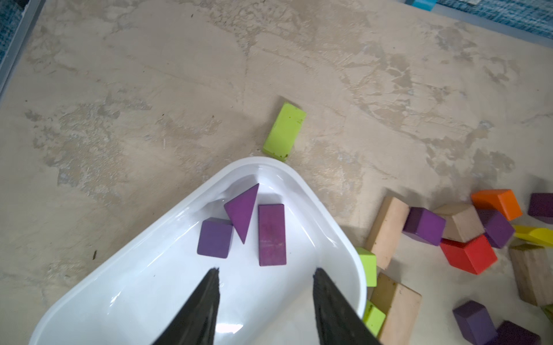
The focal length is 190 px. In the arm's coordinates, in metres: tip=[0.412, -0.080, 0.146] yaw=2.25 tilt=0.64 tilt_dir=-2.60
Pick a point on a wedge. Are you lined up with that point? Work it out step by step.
Wedge: pixel (243, 208)
Spot straight below the gripper: (257, 237)
Offset right in the image ~ -0.014 m
Offset up in the image ~ 0.028 m
Image right, in the arm's axes = (cos(yaw), sin(yaw)) = (cos(2.25), sin(2.25)) = (-0.628, 0.778)
Image up, in the arm's axes = (-sin(yaw), cos(yaw)) = (-0.778, -0.628)
Move = offset right * image right + offset up * image up = -0.014 * (-0.628, 0.778) + 0.028 * (-0.778, -0.628) = (-0.013, -0.028) m
New position = tip + move = (0.412, -0.080) + (-0.013, -0.028) = (0.399, -0.108) m
Length of the move = sqrt((-0.013)**2 + (-0.028)**2) = 0.031 m
Lined up (within 0.02 m)? 0.031 >= 0.02, so no
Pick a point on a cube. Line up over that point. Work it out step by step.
Cube: pixel (215, 238)
Spot straight below the gripper: (257, 237)
Offset right in the image ~ -0.040 m
Offset up in the image ~ 0.003 m
Image right, in the arm's axes = (cos(yaw), sin(yaw)) = (cos(2.25), sin(2.25)) = (-0.628, 0.778)
Image up, in the arm's axes = (-sin(yaw), cos(yaw)) = (-0.778, -0.628)
Move = offset right * image right + offset up * image up = -0.040 * (-0.628, 0.778) + 0.003 * (-0.778, -0.628) = (0.023, -0.033) m
New position = tip + move = (0.412, -0.080) + (0.023, -0.033) = (0.435, -0.113) m
Length of the move = sqrt(0.023**2 + (-0.033)**2) = 0.040 m
Lined up already (within 0.02 m)? 0.040 >= 0.02, so no
